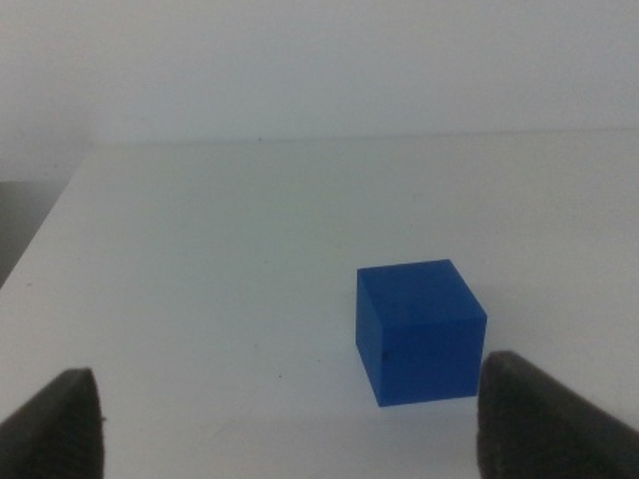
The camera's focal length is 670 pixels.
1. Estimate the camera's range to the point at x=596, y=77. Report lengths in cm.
61.9 cm
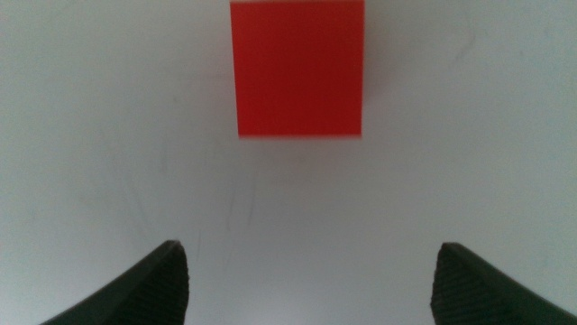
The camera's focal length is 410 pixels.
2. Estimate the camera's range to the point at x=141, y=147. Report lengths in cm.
21.3 cm
